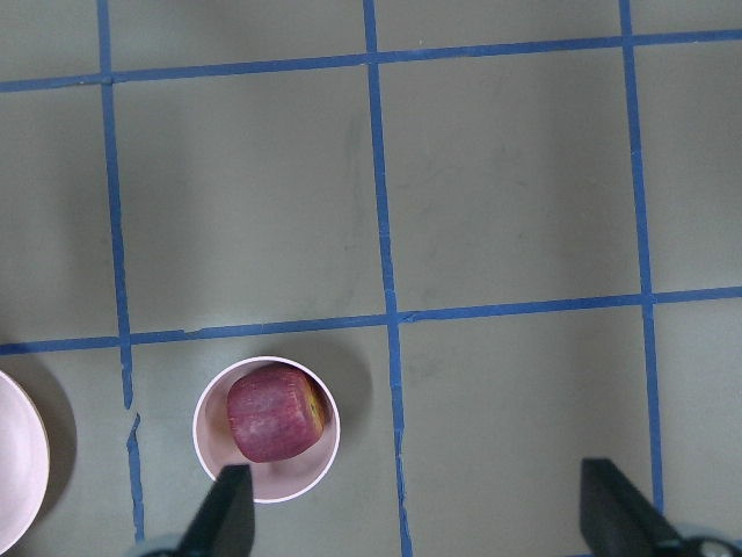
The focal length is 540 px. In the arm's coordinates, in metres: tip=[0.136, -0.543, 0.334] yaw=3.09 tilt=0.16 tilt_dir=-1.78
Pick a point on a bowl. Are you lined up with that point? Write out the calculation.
Bowl: pixel (282, 480)
Going straight down, the gripper lands at: (382, 362)
Gap right in the image ≈ -0.088 m
Gap up in the image ≈ -0.096 m
Image right, in the arm's axes = (cos(yaw), sin(yaw)) = (cos(3.09), sin(3.09)) = (-0.999, 0.052)
Image up, in the arm's axes = (-sin(yaw), cos(yaw)) = (-0.052, -0.999)
Move = gap right · image right + gap up · image up = -0.088 · (-0.999, 0.052) + (-0.096) · (-0.052, -0.999) = (0.093, 0.091) m
Goal = tip + move = (0.136, -0.543) + (0.093, 0.091) = (0.229, -0.452) m
Length of the move = √(0.093² + 0.091²) = 0.130 m
Lined up (within 0.02 m)? 0.130 ≥ 0.02, so no
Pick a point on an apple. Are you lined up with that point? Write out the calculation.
Apple: pixel (274, 405)
Going straight down, the gripper lands at: (382, 362)
Gap right in the image ≈ -0.089 m
Gap up in the image ≈ -0.026 m
Image right, in the arm's axes = (cos(yaw), sin(yaw)) = (cos(3.09), sin(3.09)) = (-0.999, 0.052)
Image up, in the arm's axes = (-sin(yaw), cos(yaw)) = (-0.052, -0.999)
Move = gap right · image right + gap up · image up = -0.089 · (-0.999, 0.052) + (-0.026) · (-0.052, -0.999) = (0.090, 0.021) m
Goal = tip + move = (0.136, -0.543) + (0.090, 0.021) = (0.226, -0.522) m
Length of the move = √(0.090² + 0.021²) = 0.092 m
Lined up (within 0.02 m)? 0.092 ≥ 0.02, so no
